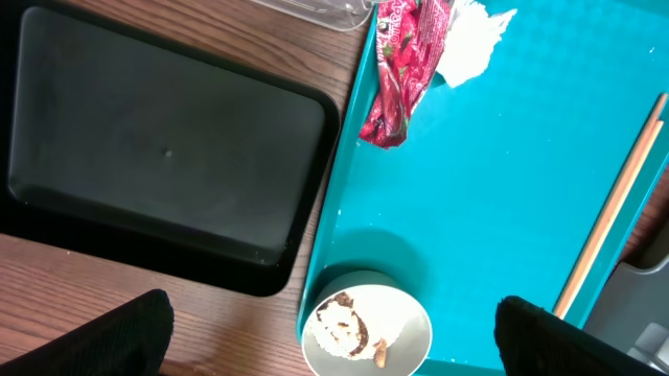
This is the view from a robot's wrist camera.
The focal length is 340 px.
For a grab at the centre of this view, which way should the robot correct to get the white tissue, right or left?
right
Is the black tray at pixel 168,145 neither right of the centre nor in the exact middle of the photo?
yes
